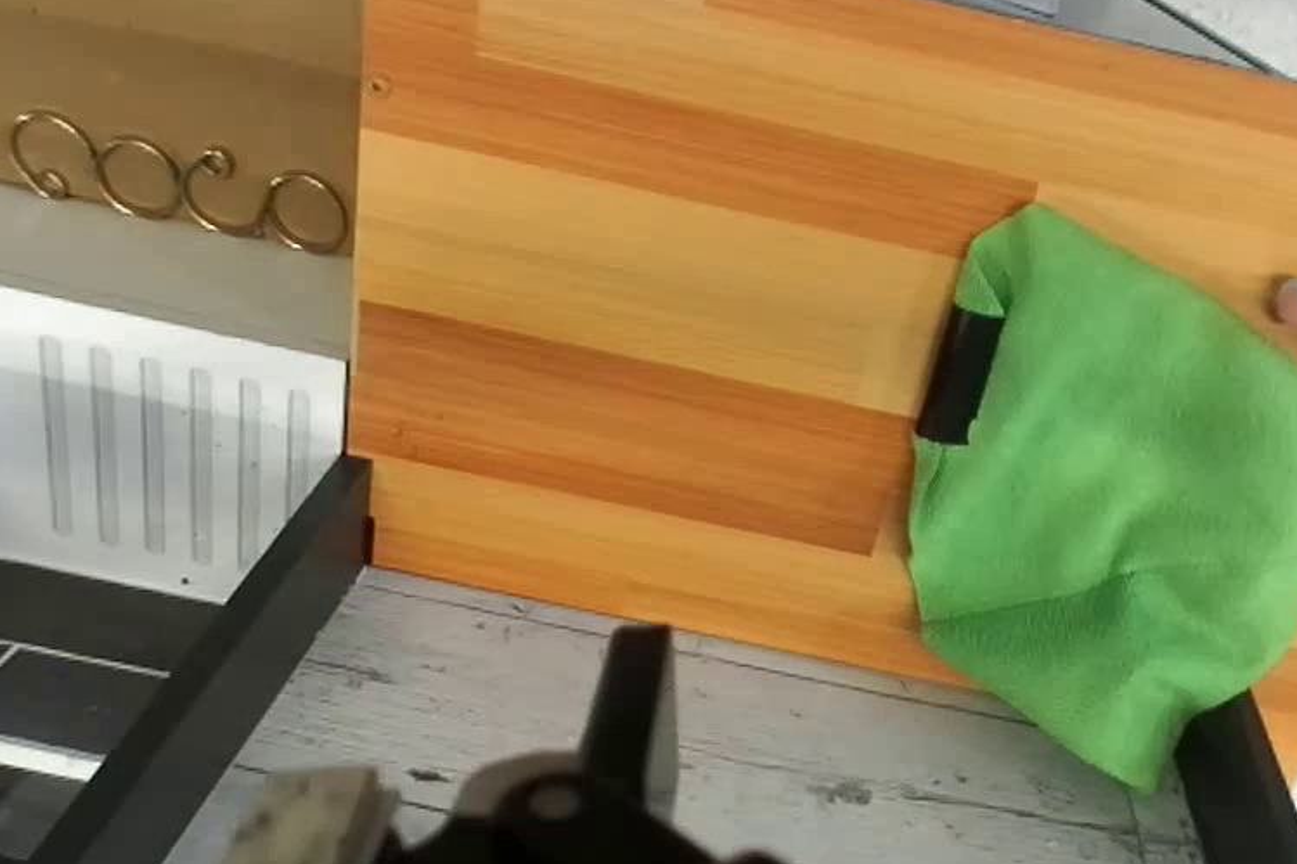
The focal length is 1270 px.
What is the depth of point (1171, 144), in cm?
44.7
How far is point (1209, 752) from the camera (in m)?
0.52
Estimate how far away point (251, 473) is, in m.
0.52
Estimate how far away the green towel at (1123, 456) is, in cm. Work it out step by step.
Actual size ≈ 17.9 cm
Endpoints: (989, 688), (1213, 301)
Apparent size = sqrt((1213 - 989)^2 + (688 - 301)^2) = 447 px
Depth = focal length * actual size / apparent size = 1270 * 17.9 / 447 = 50.9 cm
